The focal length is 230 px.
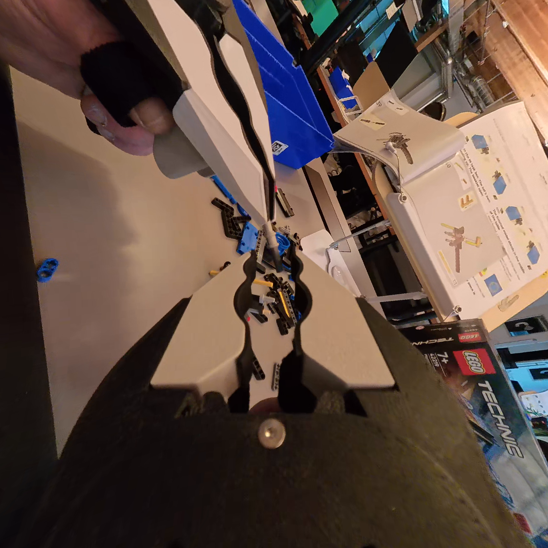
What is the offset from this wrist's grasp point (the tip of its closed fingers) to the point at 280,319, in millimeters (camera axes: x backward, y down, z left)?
(-152, 75, -8)

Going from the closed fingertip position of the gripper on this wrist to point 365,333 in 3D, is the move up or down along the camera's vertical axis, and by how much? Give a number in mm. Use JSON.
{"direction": "down", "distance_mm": 35}

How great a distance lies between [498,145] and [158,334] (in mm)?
574

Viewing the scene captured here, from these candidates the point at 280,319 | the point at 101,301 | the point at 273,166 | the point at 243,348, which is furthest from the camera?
the point at 280,319

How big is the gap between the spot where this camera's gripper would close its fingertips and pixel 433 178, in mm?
344

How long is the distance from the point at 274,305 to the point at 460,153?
388 mm

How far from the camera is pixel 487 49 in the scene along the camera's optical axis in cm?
475.9

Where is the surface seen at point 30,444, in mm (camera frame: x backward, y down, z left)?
(-114, 85, 121)

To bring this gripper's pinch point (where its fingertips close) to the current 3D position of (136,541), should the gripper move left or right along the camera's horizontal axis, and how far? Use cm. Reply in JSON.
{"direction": "left", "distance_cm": 2.2}

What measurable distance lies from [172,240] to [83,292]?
91mm

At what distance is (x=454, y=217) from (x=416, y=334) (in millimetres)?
195

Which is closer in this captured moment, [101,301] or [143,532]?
[143,532]

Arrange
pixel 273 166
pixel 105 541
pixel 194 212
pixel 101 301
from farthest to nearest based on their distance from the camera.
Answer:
pixel 194 212, pixel 101 301, pixel 273 166, pixel 105 541

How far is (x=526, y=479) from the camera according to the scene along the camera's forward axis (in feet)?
0.840

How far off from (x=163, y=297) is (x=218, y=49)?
17.7 centimetres

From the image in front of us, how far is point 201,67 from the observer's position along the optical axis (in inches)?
3.93

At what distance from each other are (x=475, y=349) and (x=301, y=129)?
0.401 metres

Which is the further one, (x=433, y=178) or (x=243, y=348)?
(x=433, y=178)

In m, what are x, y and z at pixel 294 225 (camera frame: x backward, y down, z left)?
(-0.442, -0.092, -0.039)

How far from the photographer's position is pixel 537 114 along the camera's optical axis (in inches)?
170.75

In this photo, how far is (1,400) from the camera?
11.1 cm

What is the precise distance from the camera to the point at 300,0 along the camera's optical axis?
212.8 cm

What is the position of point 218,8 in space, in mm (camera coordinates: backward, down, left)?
(-119, -137, 29)

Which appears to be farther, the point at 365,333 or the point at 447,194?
the point at 447,194

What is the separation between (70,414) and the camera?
14.0 centimetres

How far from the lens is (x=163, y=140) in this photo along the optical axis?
0.124 meters

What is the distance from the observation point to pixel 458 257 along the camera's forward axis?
0.365m
